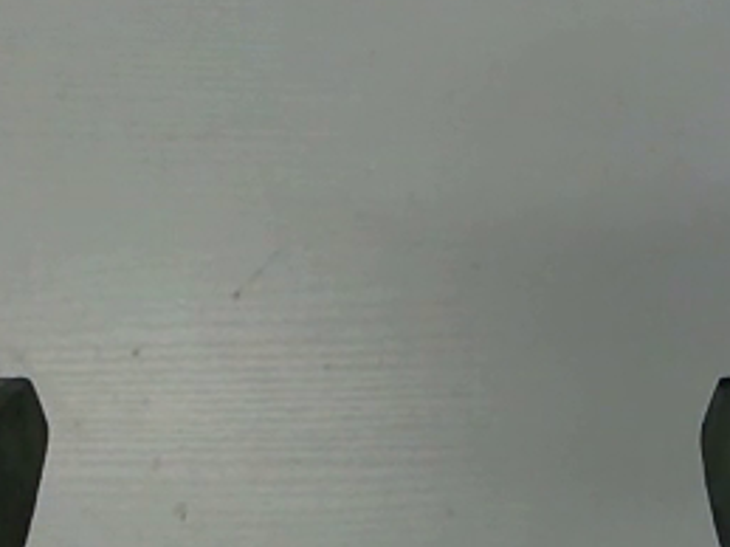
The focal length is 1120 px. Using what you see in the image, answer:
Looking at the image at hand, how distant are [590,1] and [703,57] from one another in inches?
1.61

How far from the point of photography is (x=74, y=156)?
1.184ft

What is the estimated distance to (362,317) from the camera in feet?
1.129

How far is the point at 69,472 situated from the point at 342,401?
86 mm

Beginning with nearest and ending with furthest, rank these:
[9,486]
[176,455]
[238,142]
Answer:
[9,486] < [176,455] < [238,142]

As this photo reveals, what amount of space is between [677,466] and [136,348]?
168 mm

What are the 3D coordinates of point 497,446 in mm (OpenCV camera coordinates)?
(40, 52, 333)

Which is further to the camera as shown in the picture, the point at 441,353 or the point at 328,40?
the point at 328,40

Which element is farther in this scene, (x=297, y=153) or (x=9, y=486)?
(x=297, y=153)

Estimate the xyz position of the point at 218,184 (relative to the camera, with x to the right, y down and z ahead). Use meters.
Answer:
(-0.047, -0.029, 0.356)

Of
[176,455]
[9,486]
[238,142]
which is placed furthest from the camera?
[238,142]

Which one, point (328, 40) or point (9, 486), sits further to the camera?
point (328, 40)

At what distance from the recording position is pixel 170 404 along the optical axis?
0.341 m

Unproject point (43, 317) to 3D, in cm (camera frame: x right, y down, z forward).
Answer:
(-10.1, 1.4, 34.9)

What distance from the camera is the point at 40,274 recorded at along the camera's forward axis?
35.2 cm

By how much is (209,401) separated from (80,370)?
0.138 ft

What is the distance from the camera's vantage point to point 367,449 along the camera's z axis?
0.335 m

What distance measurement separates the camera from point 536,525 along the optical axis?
32.8cm

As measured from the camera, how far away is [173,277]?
13.78 inches

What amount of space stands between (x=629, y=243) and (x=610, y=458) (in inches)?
2.61

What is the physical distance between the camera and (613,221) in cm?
34.7

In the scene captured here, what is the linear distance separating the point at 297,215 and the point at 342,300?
3.1 cm

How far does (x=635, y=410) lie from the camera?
13.14 inches
